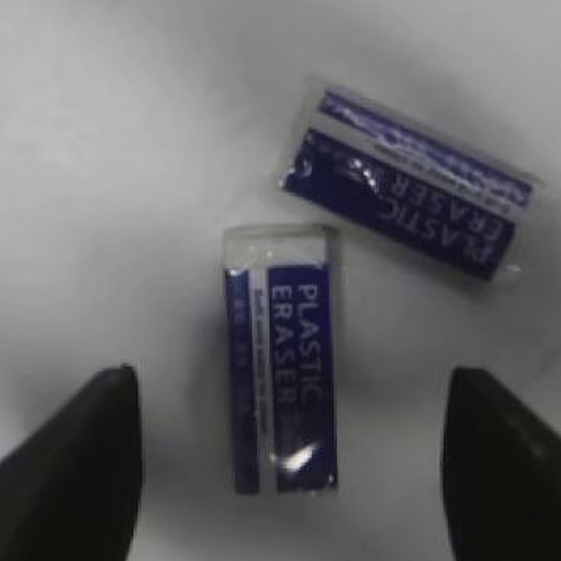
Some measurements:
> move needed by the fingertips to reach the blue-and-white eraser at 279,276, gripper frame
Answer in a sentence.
For the tool tip to get to the blue-and-white eraser at 279,276, move it 0.002 m left, 0.013 m up and 0.032 m forward.
